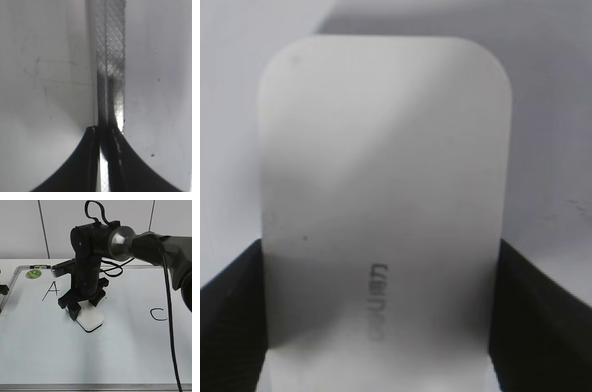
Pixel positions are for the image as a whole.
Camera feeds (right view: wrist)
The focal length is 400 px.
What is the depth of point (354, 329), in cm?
10.3
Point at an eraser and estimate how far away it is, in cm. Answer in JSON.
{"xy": [384, 179], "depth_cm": 9.4}
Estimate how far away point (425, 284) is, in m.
0.099
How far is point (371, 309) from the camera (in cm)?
10.2
